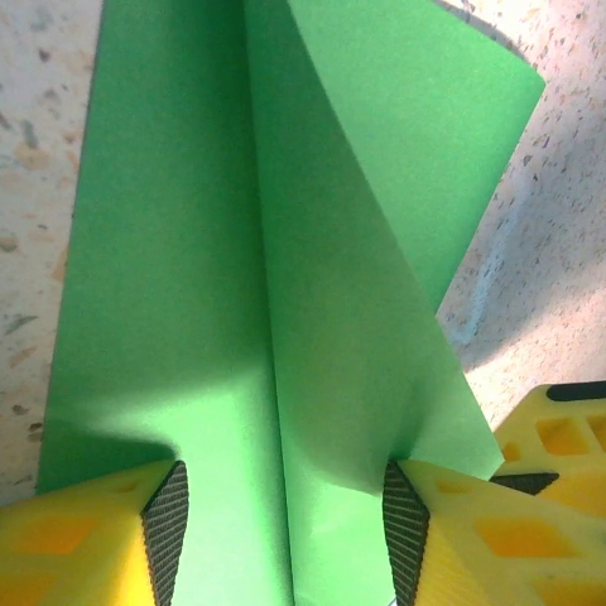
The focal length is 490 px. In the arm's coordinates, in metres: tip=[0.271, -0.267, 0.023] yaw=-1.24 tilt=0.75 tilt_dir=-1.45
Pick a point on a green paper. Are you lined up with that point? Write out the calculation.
Green paper: pixel (184, 186)
Going straight down, the gripper lands at: (241, 443)
Gap right in the picture ~ -0.005 m
Gap up in the picture ~ 0.056 m
Picture right, in the arm's axes = (cos(yaw), sin(yaw)) = (cos(-1.24), sin(-1.24)) = (0.325, -0.946)
Picture up, in the arm's axes = (-sin(yaw), cos(yaw)) = (0.946, 0.325)
Move = gap right * picture right + gap up * picture up = -0.005 * (0.325, -0.946) + 0.056 * (0.946, 0.325) = (0.051, 0.023) m
New position = tip + move = (0.271, -0.267) + (0.051, 0.023) = (0.322, -0.244) m
Distance to move = sqrt(0.051**2 + 0.023**2) = 0.056 m
Lined up (within 0.02 m)? 0.056 >= 0.02, so no
